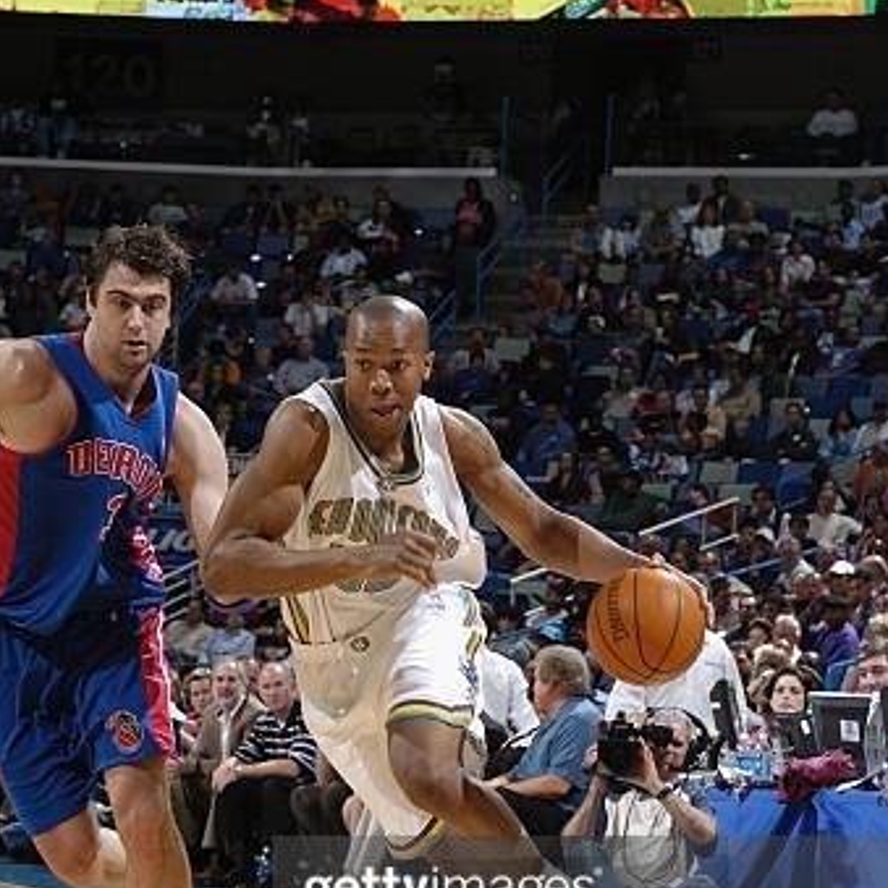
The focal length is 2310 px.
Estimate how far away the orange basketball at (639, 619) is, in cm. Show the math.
Edge pixels: (586, 626), (708, 626)
True span ≈ 29.8 cm
Span in the image = 708 - 586 = 122 px
Depth = focal length × true span / span in the image = 2310 × 29.8 / 122 = 564.2 cm
